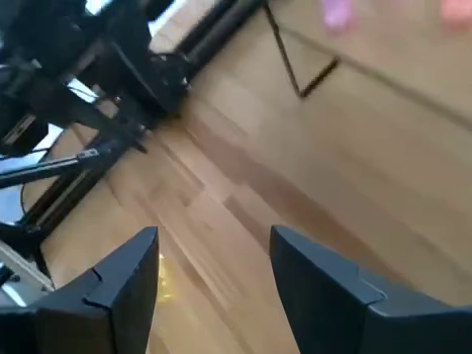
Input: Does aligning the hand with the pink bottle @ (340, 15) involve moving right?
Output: Yes.
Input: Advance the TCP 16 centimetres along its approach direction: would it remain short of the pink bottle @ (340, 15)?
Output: Yes.
